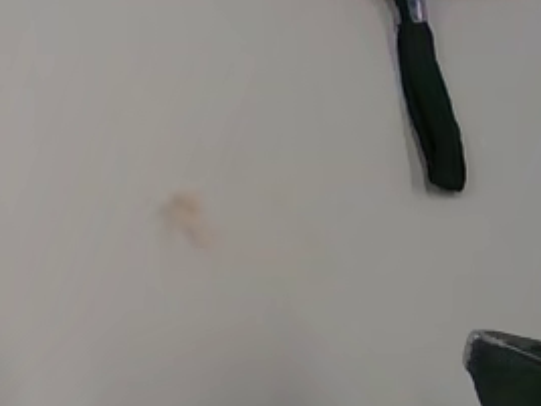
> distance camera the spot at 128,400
Around 5.2 inches
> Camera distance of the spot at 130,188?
Around 6.2 inches
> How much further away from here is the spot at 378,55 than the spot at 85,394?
Around 2.5 inches
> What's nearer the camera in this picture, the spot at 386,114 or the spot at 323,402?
The spot at 323,402
